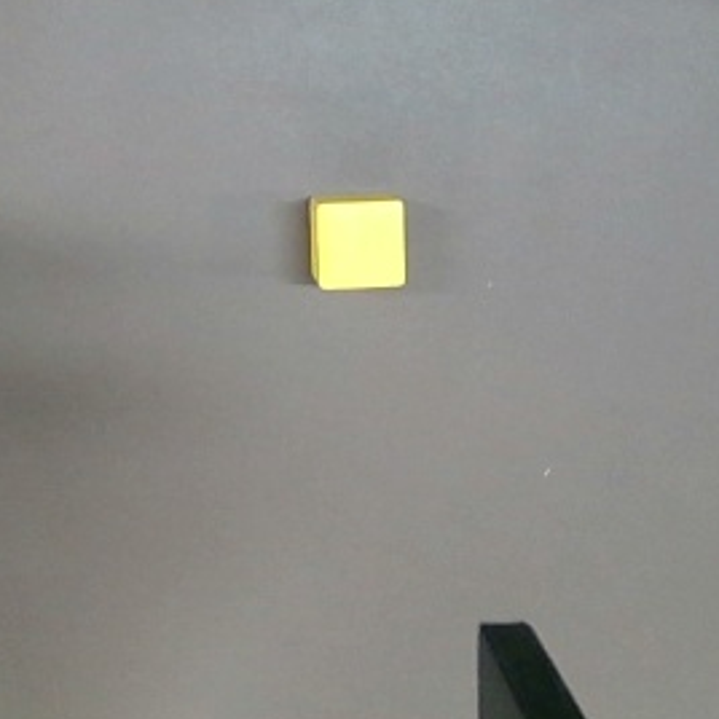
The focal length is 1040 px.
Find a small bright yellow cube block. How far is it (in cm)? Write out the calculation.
Pixel: (358, 250)
Endpoints: (312, 242), (403, 242)
Apparent span = 403 - 312 = 91 px
True span ≈ 5.1 cm
Depth = focal length * true span / apparent span = 1040 * 5.1 / 91 = 58.3 cm
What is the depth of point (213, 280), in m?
0.635
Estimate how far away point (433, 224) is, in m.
0.633
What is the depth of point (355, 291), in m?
0.638
